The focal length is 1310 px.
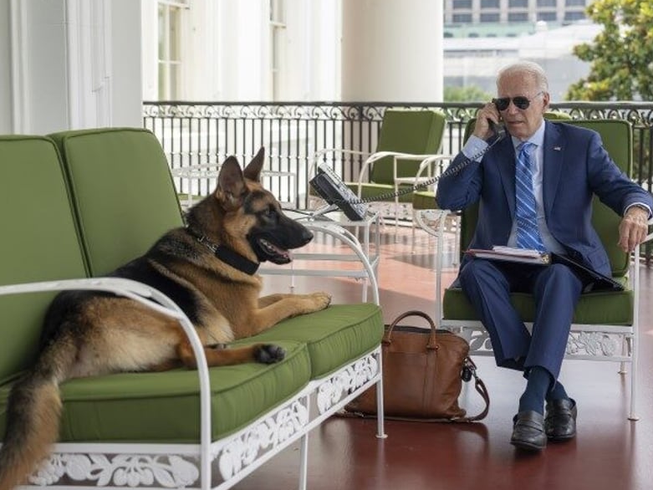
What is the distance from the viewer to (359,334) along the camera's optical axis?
374 cm

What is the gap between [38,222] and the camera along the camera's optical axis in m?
3.25

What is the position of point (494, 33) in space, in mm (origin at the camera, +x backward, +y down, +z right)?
(-50175, -8099, 6448)

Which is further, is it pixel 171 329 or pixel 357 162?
pixel 357 162

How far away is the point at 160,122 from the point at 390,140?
382 cm

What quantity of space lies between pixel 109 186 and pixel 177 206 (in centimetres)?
42

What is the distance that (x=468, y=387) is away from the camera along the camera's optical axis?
487 centimetres

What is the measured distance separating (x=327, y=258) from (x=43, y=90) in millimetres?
1194

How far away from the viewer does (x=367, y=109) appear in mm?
11369

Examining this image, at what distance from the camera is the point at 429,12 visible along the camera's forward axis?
11.5 meters

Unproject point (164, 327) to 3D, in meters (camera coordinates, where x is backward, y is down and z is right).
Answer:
(-3.10, 0.20, -0.38)

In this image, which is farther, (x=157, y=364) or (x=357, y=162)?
(x=357, y=162)

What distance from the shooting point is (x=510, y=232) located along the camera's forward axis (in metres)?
4.43

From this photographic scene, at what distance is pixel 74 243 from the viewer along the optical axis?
3408 mm

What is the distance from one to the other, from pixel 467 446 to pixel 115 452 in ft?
5.23

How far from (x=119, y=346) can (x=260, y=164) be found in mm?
880

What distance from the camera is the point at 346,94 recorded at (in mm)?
11761

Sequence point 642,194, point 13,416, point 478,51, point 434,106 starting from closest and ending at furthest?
point 13,416 < point 642,194 < point 434,106 < point 478,51

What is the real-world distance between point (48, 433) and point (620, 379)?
2976 millimetres

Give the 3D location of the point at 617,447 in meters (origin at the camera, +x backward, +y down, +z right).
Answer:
(-4.07, 0.63, 0.91)

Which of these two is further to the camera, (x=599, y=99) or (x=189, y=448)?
(x=599, y=99)

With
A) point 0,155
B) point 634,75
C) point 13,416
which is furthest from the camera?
point 634,75

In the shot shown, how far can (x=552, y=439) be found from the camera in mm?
4134
